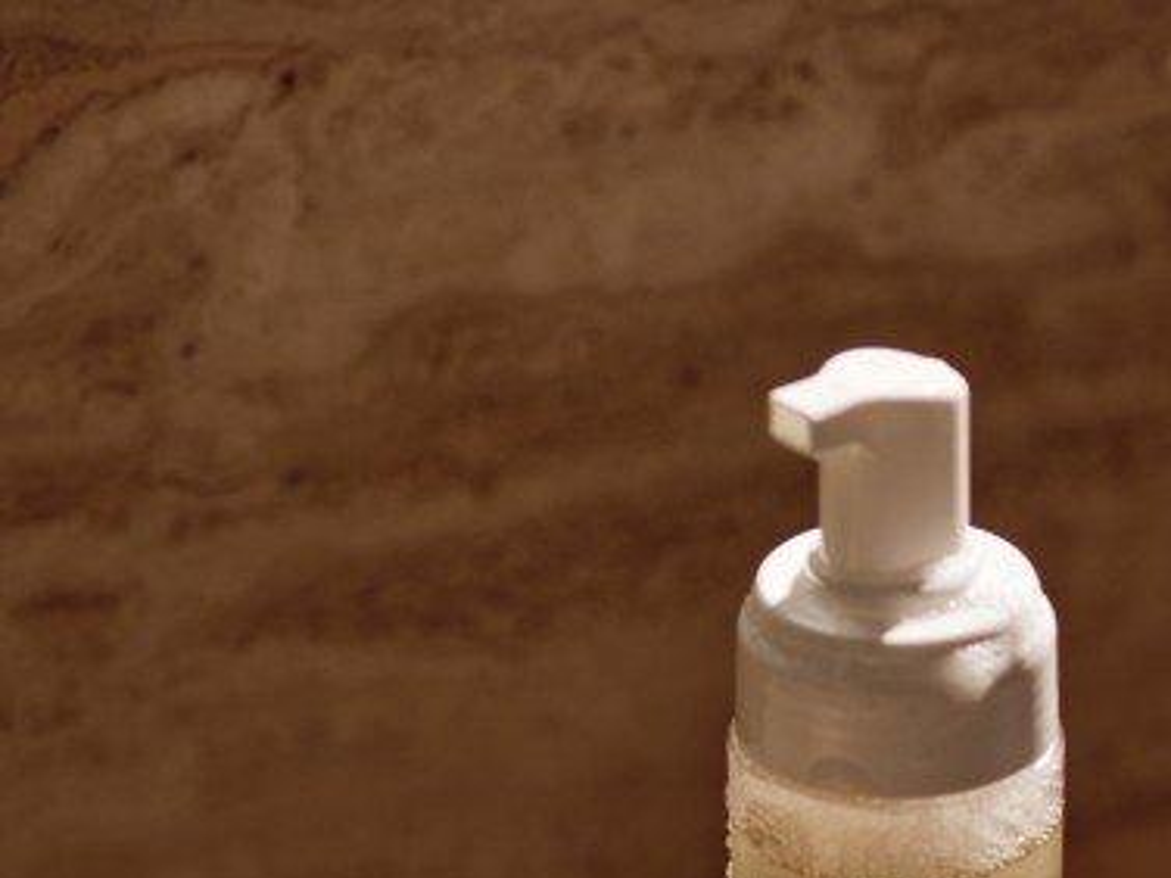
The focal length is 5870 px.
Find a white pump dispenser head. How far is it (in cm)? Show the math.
Position in the image: (892, 602)
Edge pixels: (870, 347), (907, 795)
Apparent size = sqrt((907 - 870)^2 + (795 - 347)^2) = 450 px
Real size ≈ 6.6 cm
Distance from the camera = focal length * real size / apparent size = 5870 * 6.6 / 450 = 86.1 cm
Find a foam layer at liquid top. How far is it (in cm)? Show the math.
Position in the image: (892, 826)
Edge pixels: (730, 829), (1060, 823)
Apparent size = sqrt((1060 - 730)^2 + (829 - 823)^2) = 330 px
Real size ≈ 5.0 cm
Distance from the camera = focal length * real size / apparent size = 5870 * 5.0 / 330 = 88.9 cm
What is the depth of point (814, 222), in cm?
106.1
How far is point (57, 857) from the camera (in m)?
1.061
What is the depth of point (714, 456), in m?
1.075
